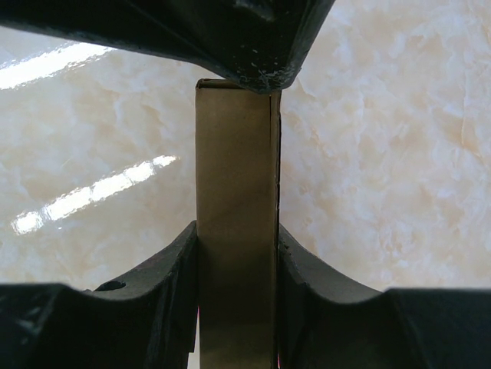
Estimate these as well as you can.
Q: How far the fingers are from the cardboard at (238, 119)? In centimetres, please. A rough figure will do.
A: ~6 centimetres
